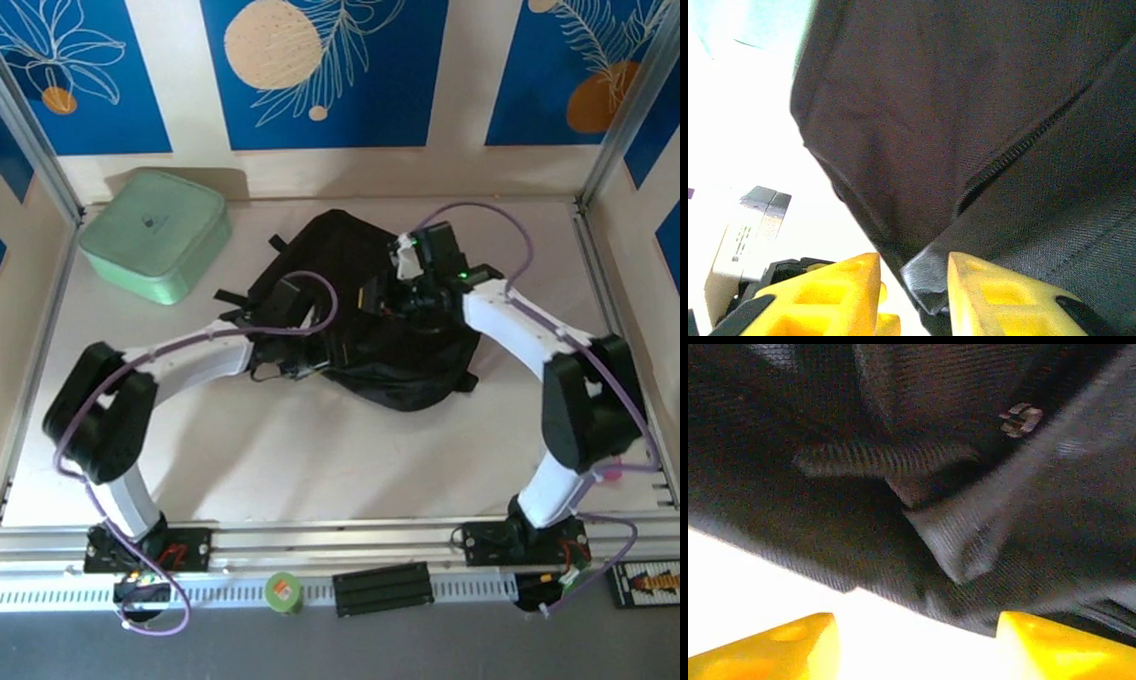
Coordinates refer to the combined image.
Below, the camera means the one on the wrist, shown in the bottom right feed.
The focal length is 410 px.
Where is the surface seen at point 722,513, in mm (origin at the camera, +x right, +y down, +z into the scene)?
(-35, 0, 76)

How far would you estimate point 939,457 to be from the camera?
9.9 cm

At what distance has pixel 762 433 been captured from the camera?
0.082 metres

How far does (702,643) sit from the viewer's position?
0.425 ft

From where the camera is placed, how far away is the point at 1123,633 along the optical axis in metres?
0.151

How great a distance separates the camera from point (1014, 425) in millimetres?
110

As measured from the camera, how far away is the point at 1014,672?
8.4 centimetres

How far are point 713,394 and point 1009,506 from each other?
3.05 inches

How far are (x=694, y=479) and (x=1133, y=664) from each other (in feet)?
0.265

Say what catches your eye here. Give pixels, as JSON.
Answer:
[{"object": "student bag", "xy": [921, 386]}]

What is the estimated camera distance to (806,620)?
88 millimetres

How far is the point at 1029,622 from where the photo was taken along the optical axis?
8.5 centimetres

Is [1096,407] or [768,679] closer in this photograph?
[768,679]

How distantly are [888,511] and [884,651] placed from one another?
0.085 m

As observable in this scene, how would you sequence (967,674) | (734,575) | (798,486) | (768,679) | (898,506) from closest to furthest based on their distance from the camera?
(768,679), (798,486), (898,506), (734,575), (967,674)

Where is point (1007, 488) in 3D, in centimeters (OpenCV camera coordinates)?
(2.5, -0.6, 10.8)

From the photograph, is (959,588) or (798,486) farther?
(959,588)
